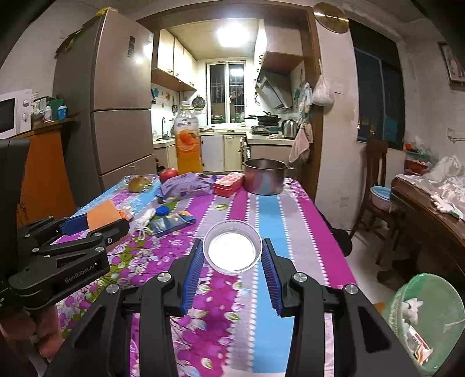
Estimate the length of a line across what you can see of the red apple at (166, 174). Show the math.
Actual size ≈ 6.7 cm
Endpoints: (159, 178), (176, 169)
Size in pixels = √((176 - 159)² + (178 - 169)²) = 19 px
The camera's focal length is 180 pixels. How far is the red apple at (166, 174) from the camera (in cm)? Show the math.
Depth = focal length · actual size / size in pixels = 180 · 6.7 / 19 = 63.5 cm
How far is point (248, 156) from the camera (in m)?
1.63
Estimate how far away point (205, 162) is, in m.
3.05
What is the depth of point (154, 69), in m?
1.41
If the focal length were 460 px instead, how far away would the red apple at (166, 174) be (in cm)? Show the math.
Depth = focal length · actual size / size in pixels = 460 · 6.7 / 19 = 162.2 cm
